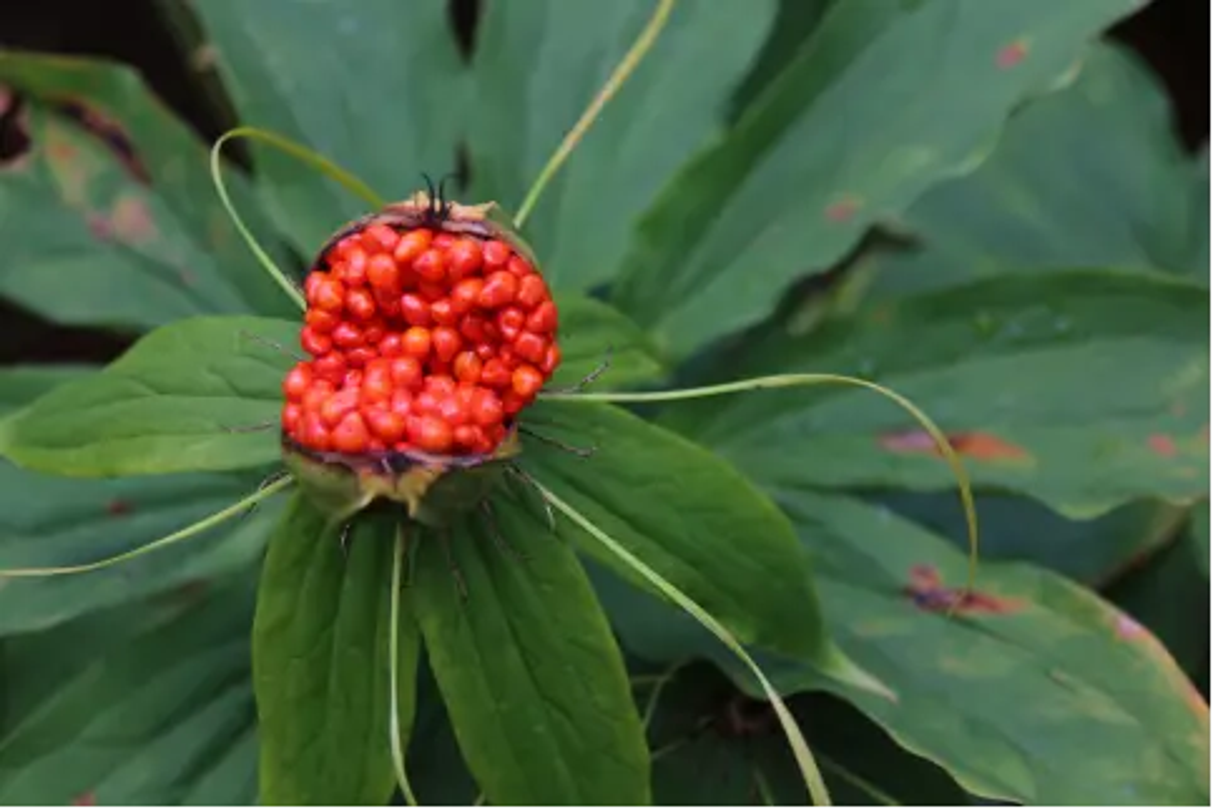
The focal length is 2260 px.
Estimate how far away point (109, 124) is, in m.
0.375
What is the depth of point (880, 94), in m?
0.358
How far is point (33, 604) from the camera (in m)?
0.331
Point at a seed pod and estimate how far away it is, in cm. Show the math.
Position in the image: (418, 360)
Endpoints: (345, 518), (473, 207)
Apparent size = √((473 − 345)² + (518 − 207)²) = 336 px
Actual size ≈ 4.1 cm
Depth = focal length × actual size / apparent size = 2260 × 4.1 / 336 = 27.6 cm
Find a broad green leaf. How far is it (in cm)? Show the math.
Position in the image: (681, 521)
Endpoints: (533, 410), (830, 644)
Apparent size = √((830 − 533)² + (644 − 410)²) = 378 px
Actual size ≈ 5.1 cm
Depth = focal length × actual size / apparent size = 2260 × 5.1 / 378 = 30.5 cm
